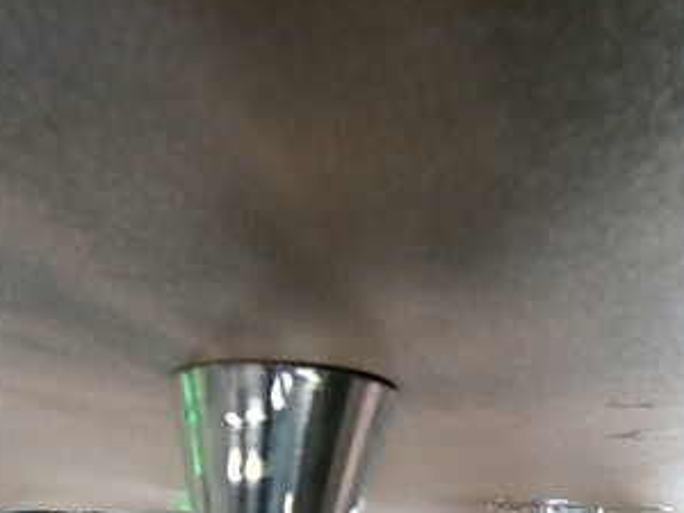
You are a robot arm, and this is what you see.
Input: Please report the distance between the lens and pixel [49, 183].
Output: 7.1 centimetres
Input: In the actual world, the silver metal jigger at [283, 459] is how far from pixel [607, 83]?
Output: 9.2 centimetres
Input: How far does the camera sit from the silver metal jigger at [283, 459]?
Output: 13.2 centimetres
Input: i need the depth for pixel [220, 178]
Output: 7.0 centimetres
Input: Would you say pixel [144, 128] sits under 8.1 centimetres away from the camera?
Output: yes
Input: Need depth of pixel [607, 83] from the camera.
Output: 5.4 centimetres
